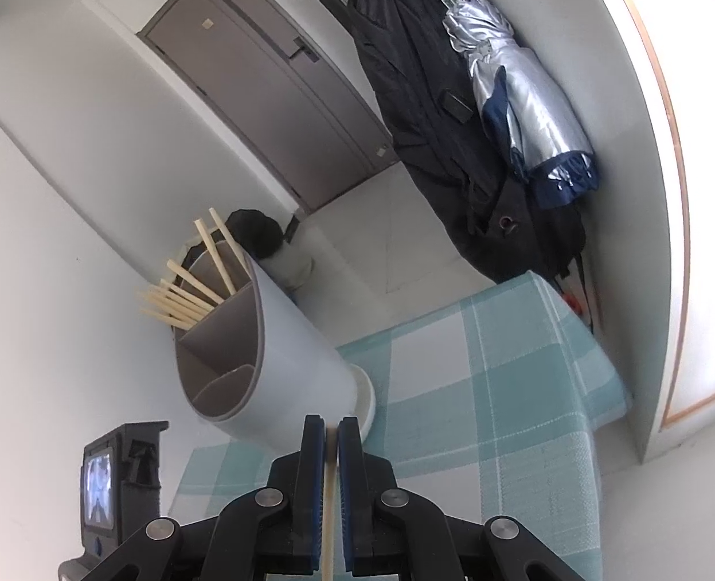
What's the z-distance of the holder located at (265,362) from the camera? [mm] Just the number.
212

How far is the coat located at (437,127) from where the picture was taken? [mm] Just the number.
328

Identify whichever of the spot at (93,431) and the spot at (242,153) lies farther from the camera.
spot at (242,153)

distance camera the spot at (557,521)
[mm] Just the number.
136

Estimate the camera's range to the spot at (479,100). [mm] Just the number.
264

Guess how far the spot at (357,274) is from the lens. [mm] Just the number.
1464

